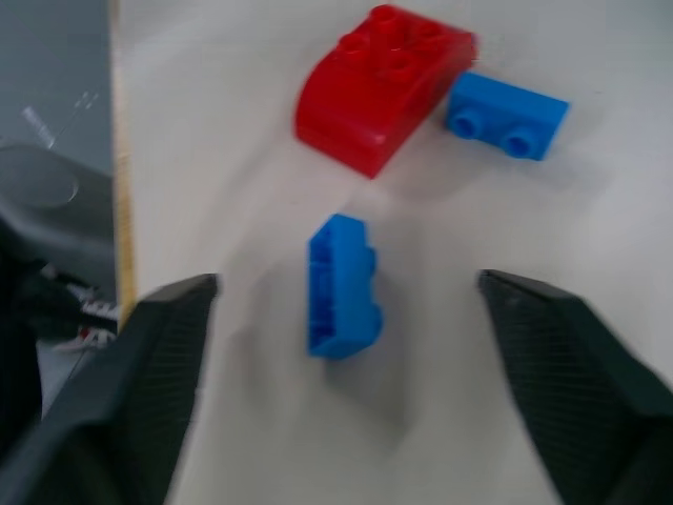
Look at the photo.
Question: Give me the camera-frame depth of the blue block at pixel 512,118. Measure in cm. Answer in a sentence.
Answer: Seen from the camera, the blue block at pixel 512,118 lies at a depth of 11.2 cm.

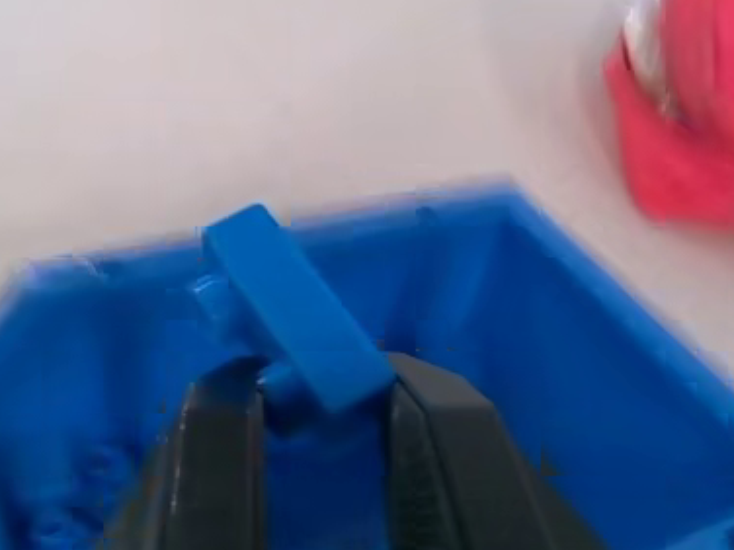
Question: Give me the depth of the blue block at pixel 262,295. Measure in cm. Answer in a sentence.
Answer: Seen from the camera, the blue block at pixel 262,295 lies at a depth of 9.8 cm.

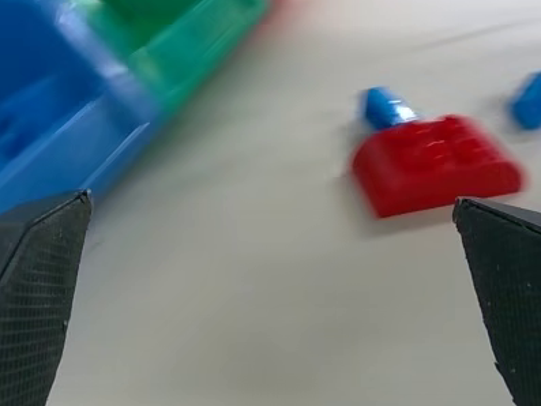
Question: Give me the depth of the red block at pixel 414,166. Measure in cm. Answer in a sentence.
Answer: Seen from the camera, the red block at pixel 414,166 lies at a depth of 21.1 cm.

